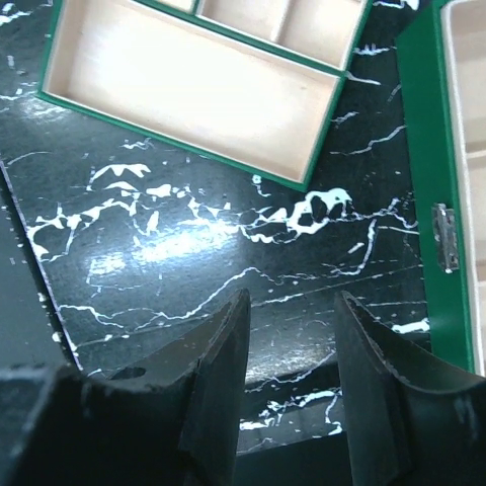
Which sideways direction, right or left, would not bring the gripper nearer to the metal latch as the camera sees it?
left
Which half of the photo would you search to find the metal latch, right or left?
right
